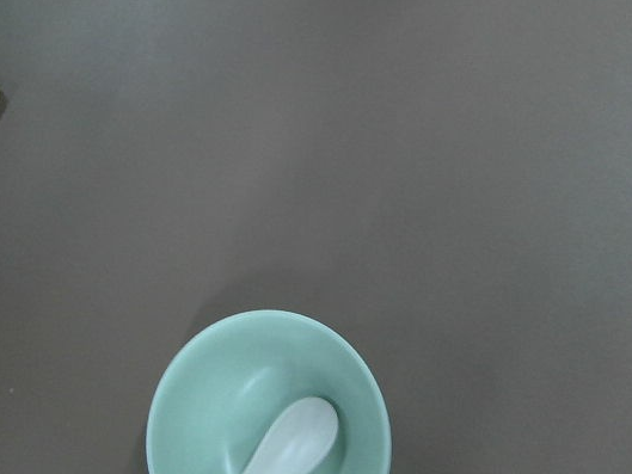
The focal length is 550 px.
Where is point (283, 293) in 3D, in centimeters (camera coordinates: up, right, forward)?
(-3.8, -2.2, 37.3)

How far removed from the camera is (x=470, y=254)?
358 millimetres

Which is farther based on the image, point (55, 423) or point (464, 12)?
point (464, 12)

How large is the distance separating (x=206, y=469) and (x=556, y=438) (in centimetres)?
20.6

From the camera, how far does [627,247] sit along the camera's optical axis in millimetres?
341

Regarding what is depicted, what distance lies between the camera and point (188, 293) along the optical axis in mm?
387

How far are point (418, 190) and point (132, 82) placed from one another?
0.250 metres

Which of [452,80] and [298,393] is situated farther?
[452,80]

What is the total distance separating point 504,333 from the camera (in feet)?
1.115

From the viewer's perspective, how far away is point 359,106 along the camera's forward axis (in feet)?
1.324

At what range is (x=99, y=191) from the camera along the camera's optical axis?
0.425 m

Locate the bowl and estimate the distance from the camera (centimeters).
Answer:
(218,400), 34.1 centimeters

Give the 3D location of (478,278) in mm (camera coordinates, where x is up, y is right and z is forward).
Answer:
(-27, 103, 352)

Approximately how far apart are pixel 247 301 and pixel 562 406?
0.670 ft

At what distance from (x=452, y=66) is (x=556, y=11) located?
0.269 ft

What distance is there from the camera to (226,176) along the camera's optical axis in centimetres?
40.8

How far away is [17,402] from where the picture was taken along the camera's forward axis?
38.6 centimetres

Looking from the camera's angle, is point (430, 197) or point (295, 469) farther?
point (430, 197)
